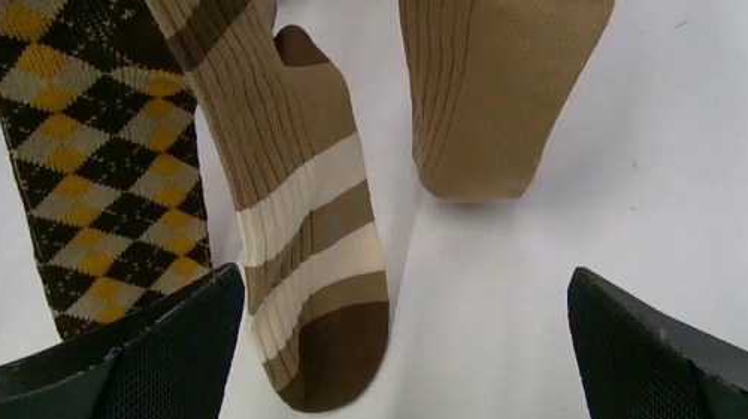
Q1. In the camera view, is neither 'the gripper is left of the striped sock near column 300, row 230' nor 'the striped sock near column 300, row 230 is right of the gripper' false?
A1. no

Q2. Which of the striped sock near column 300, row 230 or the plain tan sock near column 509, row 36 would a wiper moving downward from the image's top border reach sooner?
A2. the plain tan sock

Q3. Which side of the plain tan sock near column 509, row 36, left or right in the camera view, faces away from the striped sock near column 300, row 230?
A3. right

